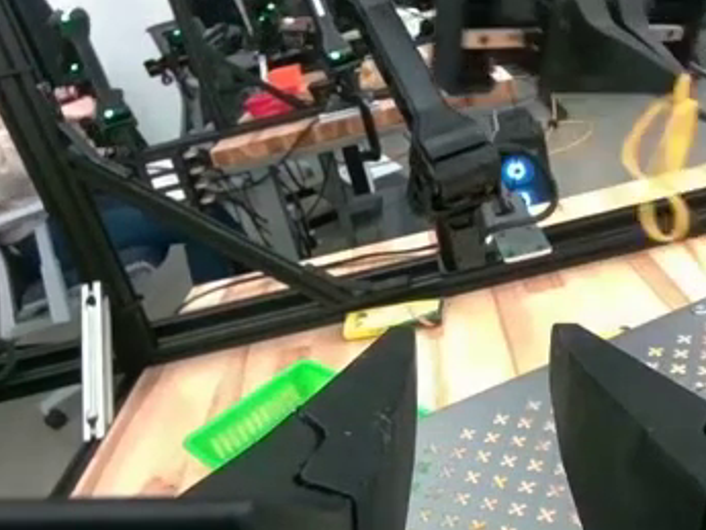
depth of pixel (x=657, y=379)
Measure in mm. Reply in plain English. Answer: The depth is 82mm.
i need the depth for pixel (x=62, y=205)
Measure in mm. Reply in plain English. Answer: It's 665mm away.
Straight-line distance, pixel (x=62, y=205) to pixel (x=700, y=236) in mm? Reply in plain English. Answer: The distance is about 626mm.
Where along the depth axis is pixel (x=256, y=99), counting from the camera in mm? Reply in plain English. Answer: Roughly 2028mm from the viewpoint.
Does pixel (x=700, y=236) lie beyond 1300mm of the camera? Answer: no
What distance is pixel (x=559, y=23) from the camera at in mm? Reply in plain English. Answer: 350mm or so.
